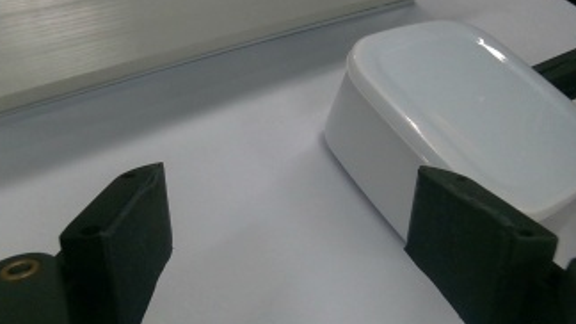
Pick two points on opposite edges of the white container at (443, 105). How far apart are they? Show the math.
Physical size ~ 12.3 cm
Edge pixels: (374, 202), (529, 66)
Apparent size = sqrt((529 - 374)**2 + (202 - 66)**2) = 206 px
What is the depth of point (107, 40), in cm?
23.7
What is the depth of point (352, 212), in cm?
22.2
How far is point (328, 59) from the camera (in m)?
0.301
